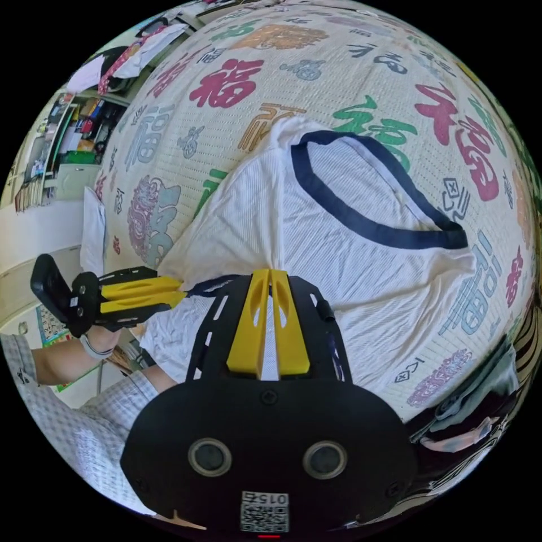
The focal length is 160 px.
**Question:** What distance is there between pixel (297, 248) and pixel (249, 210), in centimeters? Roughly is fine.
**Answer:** 7

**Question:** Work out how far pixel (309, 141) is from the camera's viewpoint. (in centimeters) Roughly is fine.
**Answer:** 13

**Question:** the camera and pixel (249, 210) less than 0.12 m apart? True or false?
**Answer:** False.

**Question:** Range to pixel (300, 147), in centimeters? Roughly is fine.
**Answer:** 13

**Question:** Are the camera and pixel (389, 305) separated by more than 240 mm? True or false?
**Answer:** False.

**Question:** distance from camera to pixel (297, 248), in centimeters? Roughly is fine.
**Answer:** 16

